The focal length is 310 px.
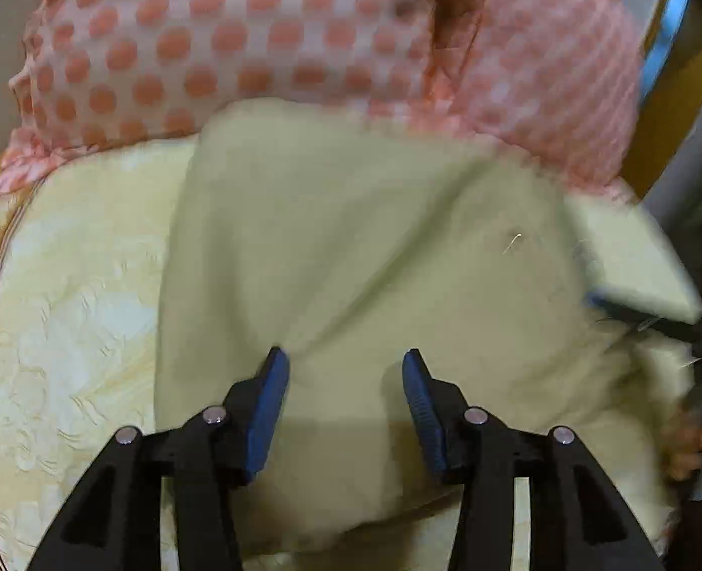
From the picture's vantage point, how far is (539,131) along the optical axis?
27.7cm

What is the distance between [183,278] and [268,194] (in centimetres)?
6.4

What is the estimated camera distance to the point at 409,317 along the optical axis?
0.466 ft

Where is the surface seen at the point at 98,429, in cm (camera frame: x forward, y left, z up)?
(8.8, 10.8, -6.3)

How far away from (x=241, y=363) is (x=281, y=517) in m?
0.06

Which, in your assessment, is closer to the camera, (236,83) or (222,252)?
(222,252)

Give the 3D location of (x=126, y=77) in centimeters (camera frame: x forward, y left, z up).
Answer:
(14.0, 16.2, 15.1)

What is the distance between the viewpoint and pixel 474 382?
0.13 meters

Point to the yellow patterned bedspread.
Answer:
[69, 316]

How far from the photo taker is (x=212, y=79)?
0.559 ft

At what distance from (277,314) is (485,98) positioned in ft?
1.04

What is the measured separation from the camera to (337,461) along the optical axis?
10.3 cm

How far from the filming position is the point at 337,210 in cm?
16.1

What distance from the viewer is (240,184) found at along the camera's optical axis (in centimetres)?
15.8

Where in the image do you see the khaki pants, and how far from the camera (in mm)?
(346, 265), 146 mm

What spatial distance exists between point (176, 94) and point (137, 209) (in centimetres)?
9.2

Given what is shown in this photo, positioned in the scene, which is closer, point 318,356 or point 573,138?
point 318,356

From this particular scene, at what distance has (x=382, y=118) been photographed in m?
0.23
